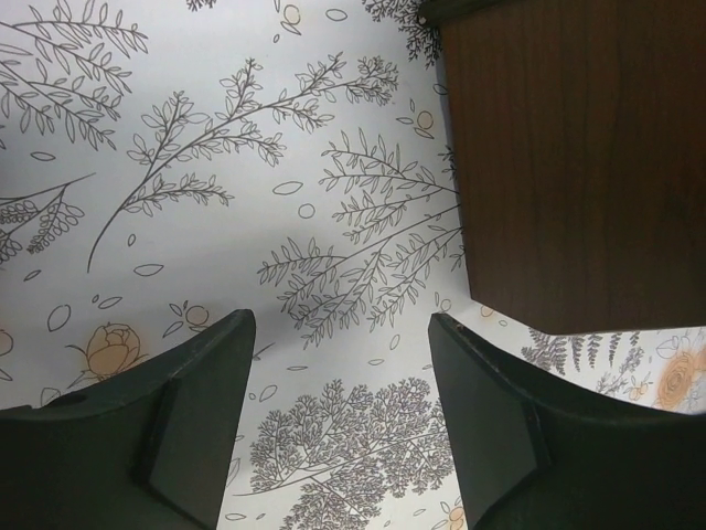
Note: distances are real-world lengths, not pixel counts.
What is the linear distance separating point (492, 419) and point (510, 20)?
11.9 cm

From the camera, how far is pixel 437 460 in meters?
0.22

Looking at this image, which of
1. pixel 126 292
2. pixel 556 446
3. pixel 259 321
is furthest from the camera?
pixel 259 321

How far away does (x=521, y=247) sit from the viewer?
165 millimetres

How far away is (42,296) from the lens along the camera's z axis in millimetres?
134

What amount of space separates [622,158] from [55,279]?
17.1 cm

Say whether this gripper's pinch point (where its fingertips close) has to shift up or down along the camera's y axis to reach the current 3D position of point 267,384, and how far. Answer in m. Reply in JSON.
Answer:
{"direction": "down", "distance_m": 0.028}

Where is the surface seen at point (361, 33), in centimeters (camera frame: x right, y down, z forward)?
(0.6, -8.6, 15.7)

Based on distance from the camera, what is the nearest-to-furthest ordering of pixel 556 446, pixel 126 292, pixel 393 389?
pixel 556 446 → pixel 126 292 → pixel 393 389

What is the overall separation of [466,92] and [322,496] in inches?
7.23

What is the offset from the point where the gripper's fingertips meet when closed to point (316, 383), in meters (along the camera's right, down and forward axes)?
(-0.011, 0.030, 0.034)

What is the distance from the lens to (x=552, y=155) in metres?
0.14

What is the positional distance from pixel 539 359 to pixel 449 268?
3.51 inches

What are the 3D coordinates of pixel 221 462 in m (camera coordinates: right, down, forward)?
(-0.033, 0.051, 0.114)

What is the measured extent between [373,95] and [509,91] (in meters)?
0.05

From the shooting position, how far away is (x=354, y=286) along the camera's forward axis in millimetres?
180

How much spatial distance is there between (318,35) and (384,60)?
0.03 m

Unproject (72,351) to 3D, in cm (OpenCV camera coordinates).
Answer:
(-9.0, 2.7, 14.1)

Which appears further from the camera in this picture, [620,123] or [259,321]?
[259,321]

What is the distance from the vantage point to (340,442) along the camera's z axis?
0.20 m

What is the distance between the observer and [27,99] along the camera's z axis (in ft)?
0.40

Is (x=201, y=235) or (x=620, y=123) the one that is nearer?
(x=620, y=123)

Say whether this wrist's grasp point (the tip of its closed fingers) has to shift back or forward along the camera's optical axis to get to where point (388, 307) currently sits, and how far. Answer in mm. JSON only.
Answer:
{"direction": "forward", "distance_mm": 40}

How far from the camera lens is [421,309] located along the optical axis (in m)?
0.20

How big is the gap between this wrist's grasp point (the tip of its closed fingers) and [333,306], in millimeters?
29

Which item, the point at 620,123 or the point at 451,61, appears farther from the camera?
the point at 451,61

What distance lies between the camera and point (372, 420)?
200 millimetres
